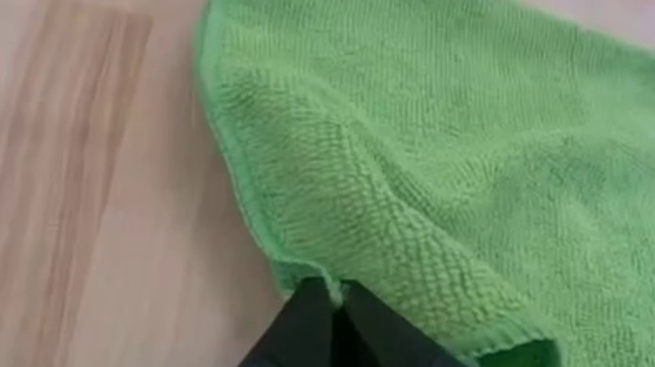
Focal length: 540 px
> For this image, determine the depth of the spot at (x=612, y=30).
Roughly 0.264 meters.
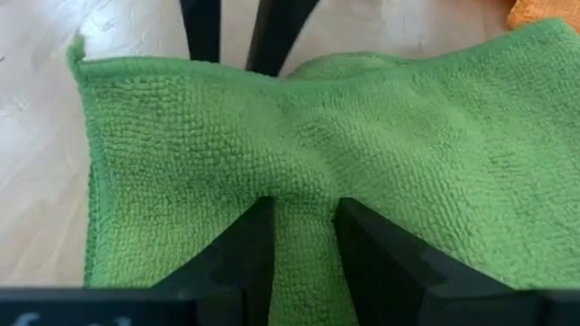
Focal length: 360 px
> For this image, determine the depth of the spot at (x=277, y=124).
Roughly 0.111 meters.
